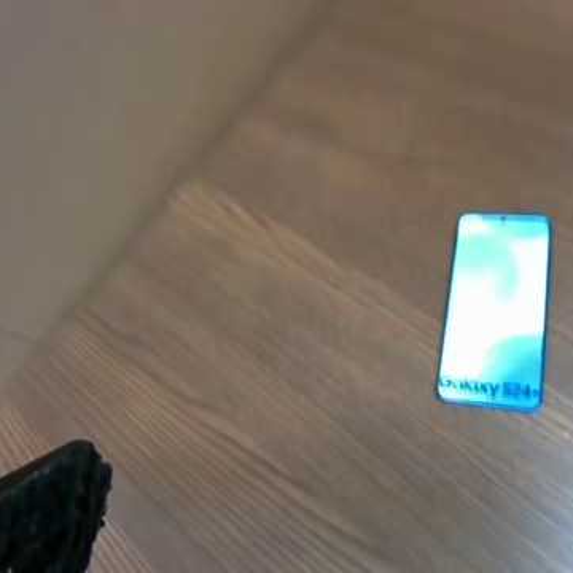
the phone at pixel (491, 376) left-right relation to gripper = right
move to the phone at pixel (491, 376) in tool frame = 100 mm right, then 155 mm down, then 243 mm forward
